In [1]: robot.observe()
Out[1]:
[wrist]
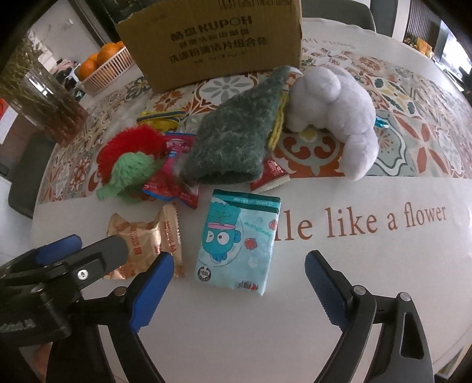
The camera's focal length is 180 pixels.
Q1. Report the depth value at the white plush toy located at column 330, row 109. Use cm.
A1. roughly 12.9cm

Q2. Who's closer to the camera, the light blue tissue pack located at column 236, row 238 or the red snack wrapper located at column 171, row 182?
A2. the light blue tissue pack

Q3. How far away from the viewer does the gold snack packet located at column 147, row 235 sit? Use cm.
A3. roughly 13.6cm

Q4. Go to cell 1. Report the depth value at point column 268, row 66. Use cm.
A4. roughly 20.1cm

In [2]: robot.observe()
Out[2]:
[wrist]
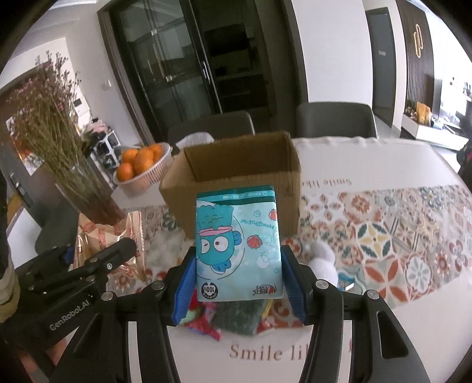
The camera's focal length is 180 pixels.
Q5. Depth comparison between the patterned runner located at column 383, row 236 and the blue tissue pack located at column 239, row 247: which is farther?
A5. the patterned runner

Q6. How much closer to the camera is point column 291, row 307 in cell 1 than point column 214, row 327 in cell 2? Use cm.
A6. 10.0cm

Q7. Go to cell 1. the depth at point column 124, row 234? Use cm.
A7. roughly 13.3cm

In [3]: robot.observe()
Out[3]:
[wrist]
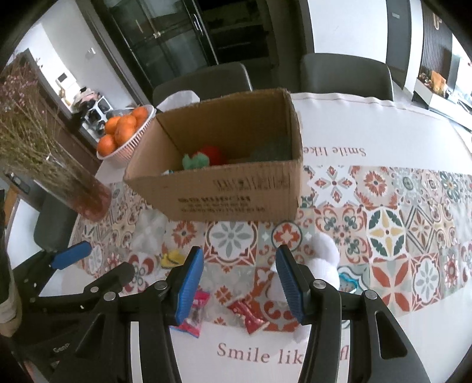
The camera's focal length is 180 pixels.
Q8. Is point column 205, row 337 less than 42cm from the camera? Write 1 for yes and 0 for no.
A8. 1

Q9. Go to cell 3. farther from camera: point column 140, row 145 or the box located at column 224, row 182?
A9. point column 140, row 145

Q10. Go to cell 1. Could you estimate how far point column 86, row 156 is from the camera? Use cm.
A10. roughly 24.5cm

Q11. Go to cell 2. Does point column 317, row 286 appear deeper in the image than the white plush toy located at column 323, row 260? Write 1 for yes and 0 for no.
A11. 0

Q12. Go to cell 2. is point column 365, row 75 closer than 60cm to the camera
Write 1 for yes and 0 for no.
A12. 0

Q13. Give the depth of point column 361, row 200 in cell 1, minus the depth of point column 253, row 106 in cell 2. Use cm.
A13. -284.8cm

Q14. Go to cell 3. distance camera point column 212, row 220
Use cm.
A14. roughly 31.4cm

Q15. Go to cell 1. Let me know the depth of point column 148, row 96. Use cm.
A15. roughly 25.4cm

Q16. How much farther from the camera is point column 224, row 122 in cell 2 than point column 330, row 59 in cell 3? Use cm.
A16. 24.6cm

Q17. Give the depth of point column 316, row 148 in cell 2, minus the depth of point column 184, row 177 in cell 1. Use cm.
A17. 40.2cm

